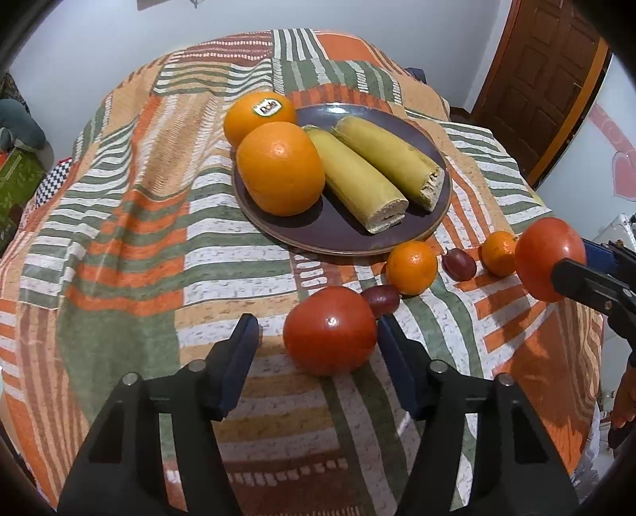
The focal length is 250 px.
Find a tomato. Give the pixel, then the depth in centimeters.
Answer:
(330, 332), 10.1 centimeters

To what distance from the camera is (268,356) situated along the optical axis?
0.125 metres

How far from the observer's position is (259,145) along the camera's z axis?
13.5 centimetres

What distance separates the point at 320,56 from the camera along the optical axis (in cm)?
34.2

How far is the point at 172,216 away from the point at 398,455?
229 millimetres

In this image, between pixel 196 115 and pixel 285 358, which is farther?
pixel 196 115

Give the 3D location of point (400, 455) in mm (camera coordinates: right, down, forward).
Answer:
(43, 105, 91)

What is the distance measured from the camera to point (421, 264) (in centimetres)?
13.5

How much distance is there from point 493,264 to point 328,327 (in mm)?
144

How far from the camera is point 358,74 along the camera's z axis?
12.15 inches

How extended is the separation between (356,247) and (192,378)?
0.409 feet

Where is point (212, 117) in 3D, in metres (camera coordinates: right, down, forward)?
(-0.138, -0.180, 0.259)

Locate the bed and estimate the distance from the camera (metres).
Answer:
(119, 238), 0.148 metres

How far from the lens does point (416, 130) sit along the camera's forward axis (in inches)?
8.58

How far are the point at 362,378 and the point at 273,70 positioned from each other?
0.419 metres

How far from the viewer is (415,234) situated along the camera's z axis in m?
0.165

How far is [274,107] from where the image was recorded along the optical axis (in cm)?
15.9

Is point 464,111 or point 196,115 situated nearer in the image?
point 196,115

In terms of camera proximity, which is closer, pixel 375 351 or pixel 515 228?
pixel 375 351

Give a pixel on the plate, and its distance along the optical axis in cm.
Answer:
(417, 234), 16.3 cm
